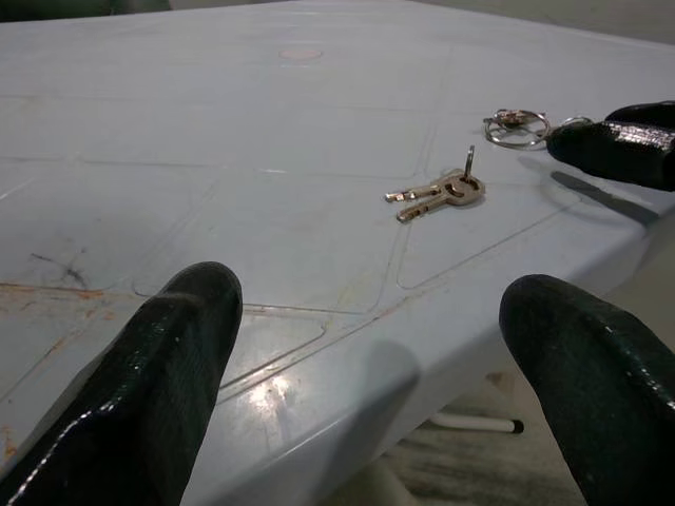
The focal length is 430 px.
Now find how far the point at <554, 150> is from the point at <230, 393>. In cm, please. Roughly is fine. 23 cm
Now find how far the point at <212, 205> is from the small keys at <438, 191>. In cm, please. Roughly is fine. 12 cm
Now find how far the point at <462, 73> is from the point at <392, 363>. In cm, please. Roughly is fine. 35 cm
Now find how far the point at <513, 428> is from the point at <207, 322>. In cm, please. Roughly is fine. 95 cm
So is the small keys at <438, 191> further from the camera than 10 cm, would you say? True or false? true
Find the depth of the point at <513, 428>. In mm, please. 881 mm
